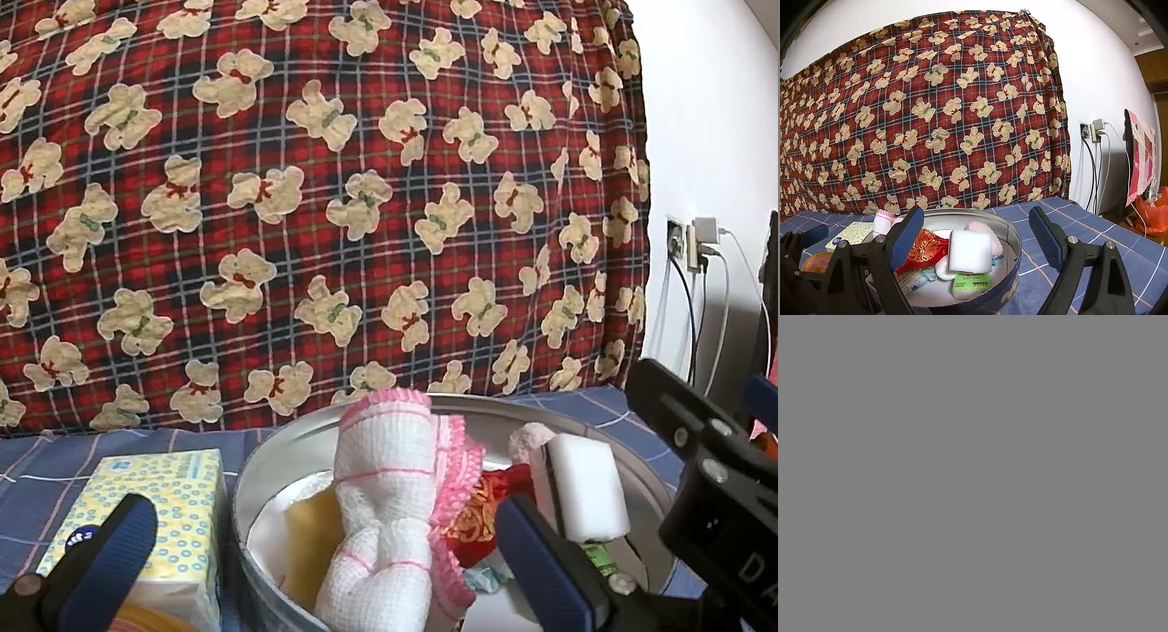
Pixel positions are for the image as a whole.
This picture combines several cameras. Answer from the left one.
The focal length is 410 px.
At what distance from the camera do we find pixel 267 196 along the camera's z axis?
14.57 inches

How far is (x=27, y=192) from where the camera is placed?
26.2 centimetres

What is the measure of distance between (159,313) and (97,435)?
153 millimetres

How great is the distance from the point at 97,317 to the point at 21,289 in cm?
9.3

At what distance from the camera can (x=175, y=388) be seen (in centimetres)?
37.3

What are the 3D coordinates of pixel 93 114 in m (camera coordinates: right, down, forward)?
(-0.265, -0.210, 0.279)

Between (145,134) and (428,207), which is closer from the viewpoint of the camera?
(145,134)

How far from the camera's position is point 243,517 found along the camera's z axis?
0.18 meters

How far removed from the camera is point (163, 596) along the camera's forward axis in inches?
4.91

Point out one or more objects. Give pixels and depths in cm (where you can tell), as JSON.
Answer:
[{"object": "white-and-pink knitted cloth roll", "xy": [390, 526], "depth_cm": 12.7}, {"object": "yellow sponge", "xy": [306, 526], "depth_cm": 16.2}, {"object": "white sponge block", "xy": [589, 500], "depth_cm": 17.4}, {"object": "bear-patterned red blanket", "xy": [237, 160], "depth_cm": 35.2}, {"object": "yellow dotted tissue pack", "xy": [165, 512]}]

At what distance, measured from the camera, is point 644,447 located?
0.38m

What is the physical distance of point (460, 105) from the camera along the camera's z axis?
44.4cm

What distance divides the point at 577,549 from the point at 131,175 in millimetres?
410

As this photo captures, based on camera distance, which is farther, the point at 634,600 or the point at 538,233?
the point at 538,233

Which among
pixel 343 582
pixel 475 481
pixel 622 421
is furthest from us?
pixel 622 421

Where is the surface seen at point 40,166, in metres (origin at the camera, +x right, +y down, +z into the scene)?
(-0.321, -0.166, 0.265)

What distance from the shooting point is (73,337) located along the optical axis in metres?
0.31

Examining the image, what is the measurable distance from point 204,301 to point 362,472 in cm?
29.1
